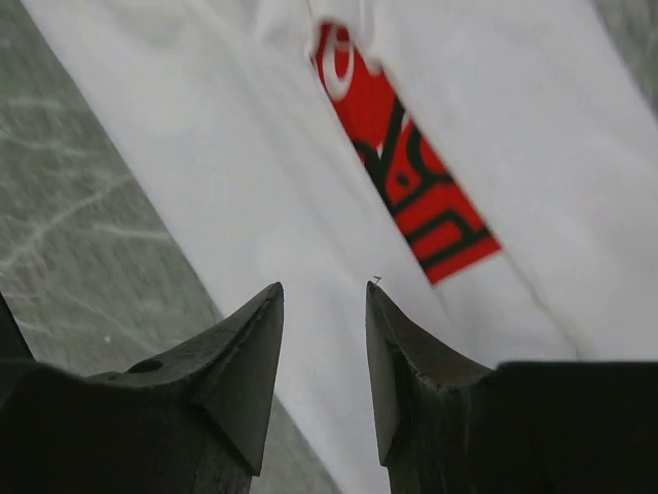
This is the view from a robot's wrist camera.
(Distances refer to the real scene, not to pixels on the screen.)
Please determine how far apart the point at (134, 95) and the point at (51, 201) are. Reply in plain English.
Straight line: 4.0 inches.
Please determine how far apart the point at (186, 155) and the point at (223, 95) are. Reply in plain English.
Straight line: 1.7 inches.
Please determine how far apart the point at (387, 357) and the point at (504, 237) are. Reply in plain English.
Straight line: 6.4 inches.
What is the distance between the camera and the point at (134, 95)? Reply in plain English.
Close to 9.6 inches.
